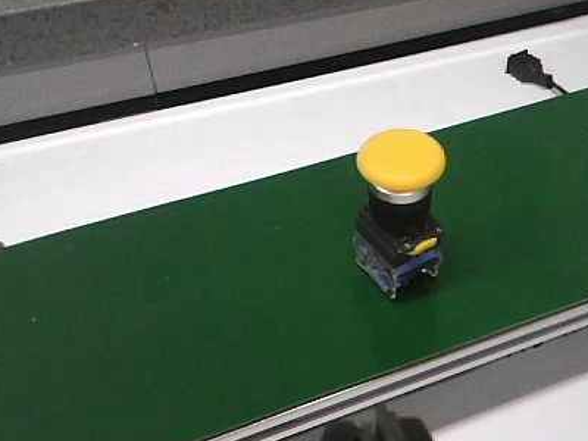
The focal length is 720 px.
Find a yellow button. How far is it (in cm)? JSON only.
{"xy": [400, 159], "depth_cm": 29.5}
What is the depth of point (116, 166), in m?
0.514
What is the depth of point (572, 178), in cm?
40.5
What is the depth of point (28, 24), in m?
0.472
